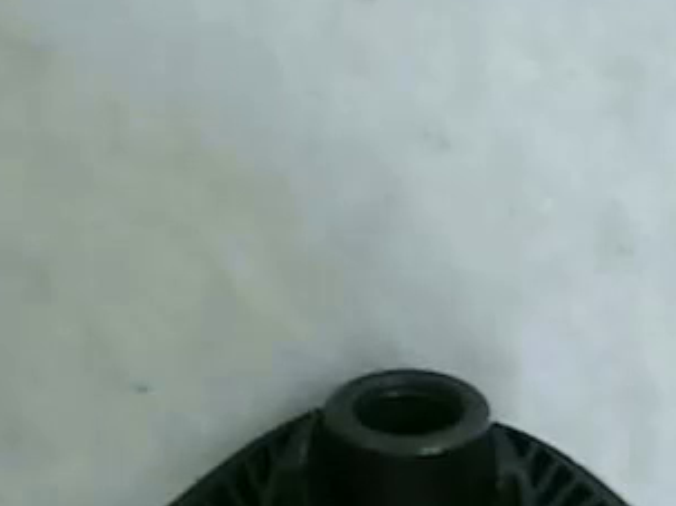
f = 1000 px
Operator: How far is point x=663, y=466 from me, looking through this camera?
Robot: The range from the camera to point x=663, y=466 is 131 mm.
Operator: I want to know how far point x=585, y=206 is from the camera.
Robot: In this image, the depth of point x=585, y=206 is roughly 125 mm.
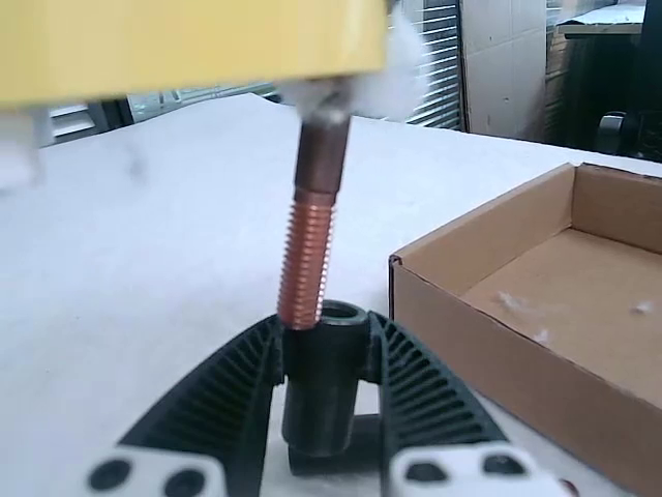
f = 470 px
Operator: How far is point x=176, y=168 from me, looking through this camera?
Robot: The range from the camera to point x=176, y=168 is 457 mm.
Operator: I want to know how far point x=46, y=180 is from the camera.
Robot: In this image, the depth of point x=46, y=180 is roughly 456 mm.
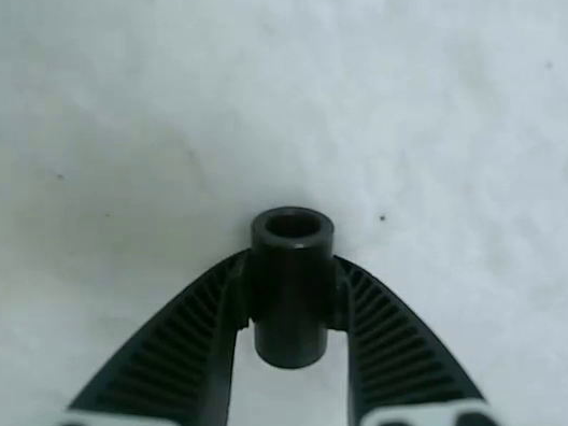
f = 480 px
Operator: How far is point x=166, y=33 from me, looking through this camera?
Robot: The range from the camera to point x=166, y=33 is 107 mm.
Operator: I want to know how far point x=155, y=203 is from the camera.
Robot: In this image, the depth of point x=155, y=203 is roughly 124 mm.
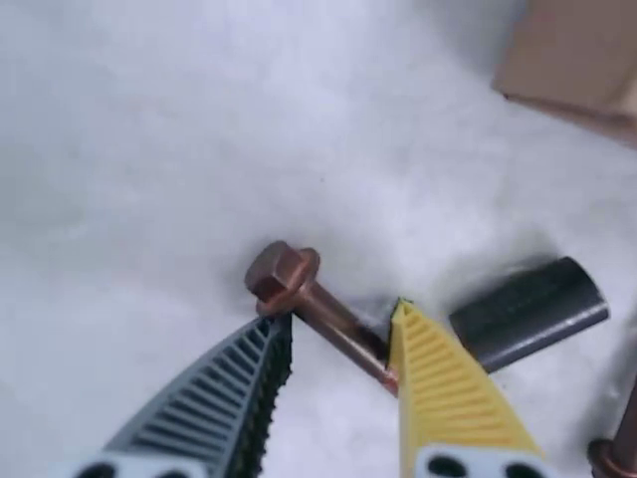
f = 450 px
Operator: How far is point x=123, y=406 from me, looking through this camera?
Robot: The range from the camera to point x=123, y=406 is 139 mm.
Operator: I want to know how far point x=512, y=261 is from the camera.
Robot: In this image, the depth of point x=512, y=261 is roughly 117 mm.
